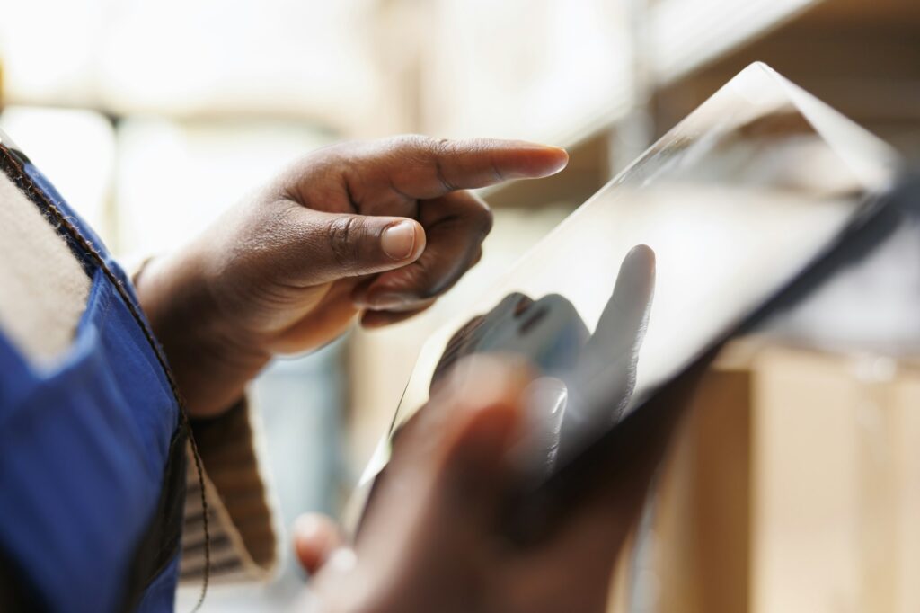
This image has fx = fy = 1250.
The camera sees the tablet at x=667, y=266 at a depth of 41.4 cm.
